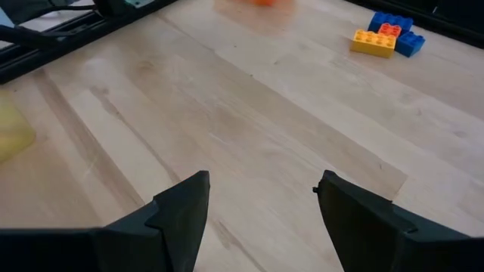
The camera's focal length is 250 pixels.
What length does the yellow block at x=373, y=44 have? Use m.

About 0.063 meters.

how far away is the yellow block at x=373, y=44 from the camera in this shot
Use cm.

About 39.1 centimeters.

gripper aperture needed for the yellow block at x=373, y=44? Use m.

About 0.035 meters.

